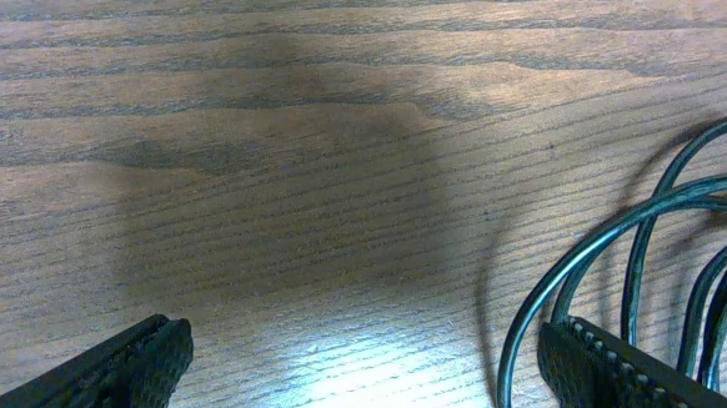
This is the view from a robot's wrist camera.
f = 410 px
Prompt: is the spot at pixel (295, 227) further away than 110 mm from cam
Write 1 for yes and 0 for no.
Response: 1

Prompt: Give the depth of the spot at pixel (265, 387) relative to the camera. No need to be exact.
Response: 13 cm

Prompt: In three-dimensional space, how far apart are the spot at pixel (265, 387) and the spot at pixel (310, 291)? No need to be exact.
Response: 3 cm

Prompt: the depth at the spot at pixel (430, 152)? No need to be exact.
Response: 15 cm

